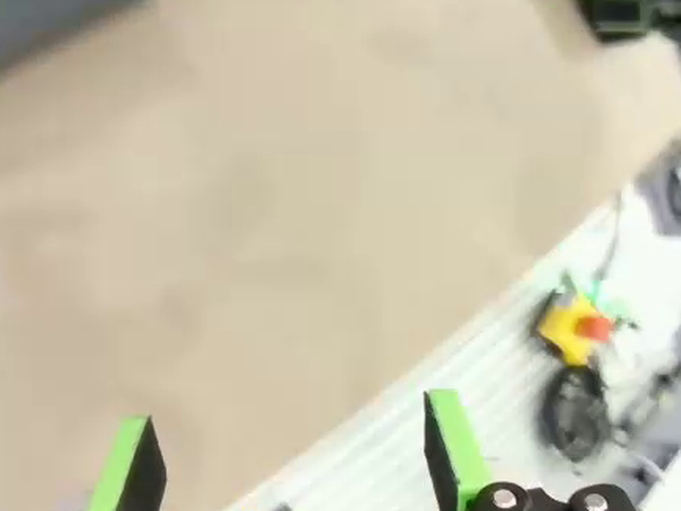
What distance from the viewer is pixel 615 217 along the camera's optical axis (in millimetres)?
844

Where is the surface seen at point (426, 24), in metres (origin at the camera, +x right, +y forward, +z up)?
(0.086, 0.520, 0.224)

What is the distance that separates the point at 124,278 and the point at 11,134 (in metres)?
0.136

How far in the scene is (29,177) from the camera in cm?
35.9

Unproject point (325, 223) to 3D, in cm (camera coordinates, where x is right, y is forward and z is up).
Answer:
(-1.2, 47.1, 2.7)

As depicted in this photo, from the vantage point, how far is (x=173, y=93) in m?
0.409

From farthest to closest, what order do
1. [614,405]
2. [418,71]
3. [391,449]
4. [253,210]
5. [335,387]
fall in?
1. [614,405]
2. [391,449]
3. [418,71]
4. [335,387]
5. [253,210]

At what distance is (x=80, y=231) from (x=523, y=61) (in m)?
0.480

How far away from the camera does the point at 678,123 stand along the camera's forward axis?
0.751 metres

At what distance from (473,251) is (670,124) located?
45.4cm

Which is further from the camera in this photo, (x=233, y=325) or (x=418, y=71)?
(x=418, y=71)

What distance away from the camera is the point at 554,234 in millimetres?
603

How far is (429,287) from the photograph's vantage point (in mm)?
522

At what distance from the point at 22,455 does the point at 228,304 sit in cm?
19.7

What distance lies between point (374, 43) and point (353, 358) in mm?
281

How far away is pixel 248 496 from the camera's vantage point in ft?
1.446

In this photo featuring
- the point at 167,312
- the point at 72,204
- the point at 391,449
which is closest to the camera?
the point at 72,204

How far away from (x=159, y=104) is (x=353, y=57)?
0.586 feet

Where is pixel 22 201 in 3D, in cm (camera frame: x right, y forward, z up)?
(-22.3, 35.7, 3.9)

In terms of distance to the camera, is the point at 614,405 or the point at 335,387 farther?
the point at 614,405

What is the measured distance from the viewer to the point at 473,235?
54.6 centimetres

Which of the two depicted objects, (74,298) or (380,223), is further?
(380,223)

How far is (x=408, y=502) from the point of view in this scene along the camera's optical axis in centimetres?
68.9
